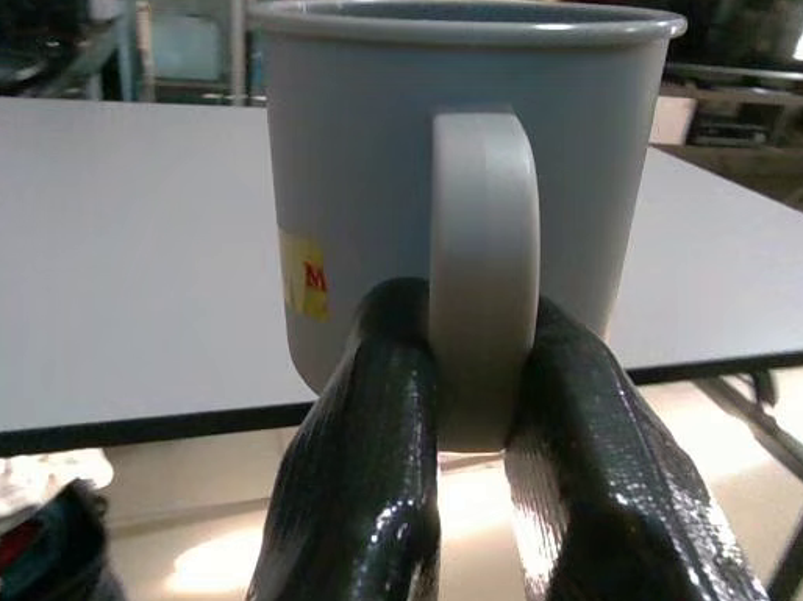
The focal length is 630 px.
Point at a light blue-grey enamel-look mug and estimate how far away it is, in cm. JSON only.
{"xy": [450, 197], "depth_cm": 7.4}
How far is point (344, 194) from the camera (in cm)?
11.0
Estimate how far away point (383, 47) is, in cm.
9.4
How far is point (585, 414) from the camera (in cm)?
6.4
